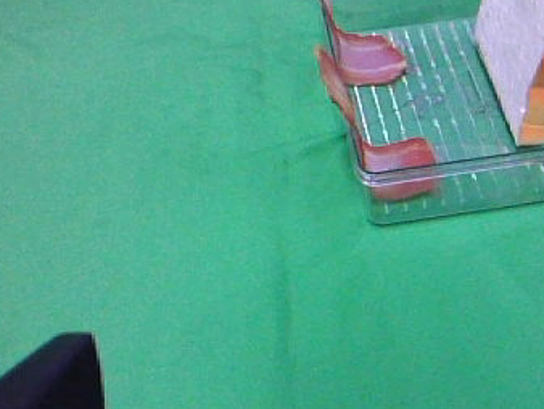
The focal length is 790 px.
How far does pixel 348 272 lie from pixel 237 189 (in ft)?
0.292

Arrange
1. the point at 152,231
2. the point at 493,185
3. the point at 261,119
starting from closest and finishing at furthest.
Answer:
the point at 493,185 < the point at 152,231 < the point at 261,119

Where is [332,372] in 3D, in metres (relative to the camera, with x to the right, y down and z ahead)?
(0.030, 0.082, 0.389)

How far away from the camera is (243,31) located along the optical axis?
564 mm

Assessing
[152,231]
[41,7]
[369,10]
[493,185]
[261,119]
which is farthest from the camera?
[41,7]

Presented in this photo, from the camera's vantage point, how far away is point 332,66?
1.348ft

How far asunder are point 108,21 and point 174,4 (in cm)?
4.9

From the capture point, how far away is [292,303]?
1.366 feet

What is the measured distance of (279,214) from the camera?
0.454m

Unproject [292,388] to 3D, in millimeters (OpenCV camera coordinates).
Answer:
(10, 88, 386)

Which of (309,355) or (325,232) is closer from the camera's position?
(309,355)

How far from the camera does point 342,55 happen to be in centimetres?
52.1

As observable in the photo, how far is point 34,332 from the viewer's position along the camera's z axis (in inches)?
16.62

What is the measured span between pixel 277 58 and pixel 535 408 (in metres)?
0.287

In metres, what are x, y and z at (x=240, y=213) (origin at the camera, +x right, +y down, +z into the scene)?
(-0.018, 0.005, 0.458)

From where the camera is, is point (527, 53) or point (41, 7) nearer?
point (527, 53)

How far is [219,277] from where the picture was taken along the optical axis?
1.416ft

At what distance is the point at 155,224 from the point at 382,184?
13.7 centimetres

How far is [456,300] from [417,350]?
0.036 m

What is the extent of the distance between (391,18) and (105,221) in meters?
0.242

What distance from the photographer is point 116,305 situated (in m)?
0.427

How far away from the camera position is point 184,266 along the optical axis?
438 mm

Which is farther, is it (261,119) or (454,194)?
(261,119)
